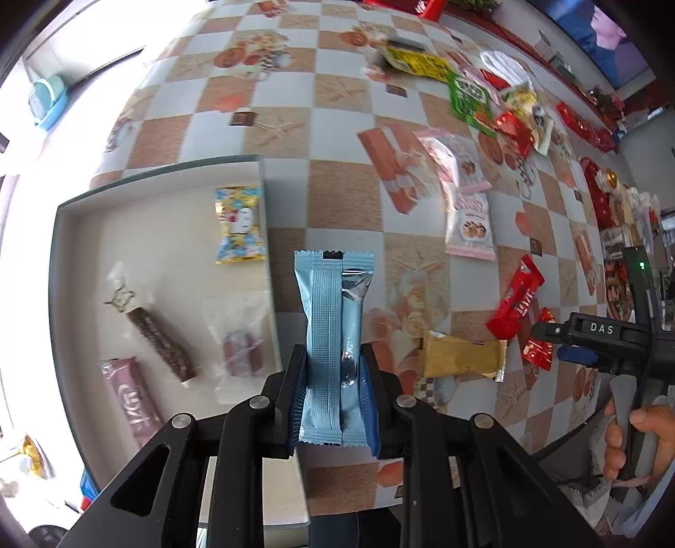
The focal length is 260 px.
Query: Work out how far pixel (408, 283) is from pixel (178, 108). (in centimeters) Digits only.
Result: 29.5
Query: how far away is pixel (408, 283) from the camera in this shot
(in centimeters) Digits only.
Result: 20.7
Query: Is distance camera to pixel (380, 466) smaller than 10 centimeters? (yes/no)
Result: No
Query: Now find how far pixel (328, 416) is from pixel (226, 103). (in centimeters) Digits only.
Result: 28.3
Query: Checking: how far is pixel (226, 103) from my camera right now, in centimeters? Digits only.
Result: 20.1
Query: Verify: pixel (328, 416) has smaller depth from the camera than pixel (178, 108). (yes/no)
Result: Yes
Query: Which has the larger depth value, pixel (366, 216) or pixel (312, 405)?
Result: pixel (366, 216)
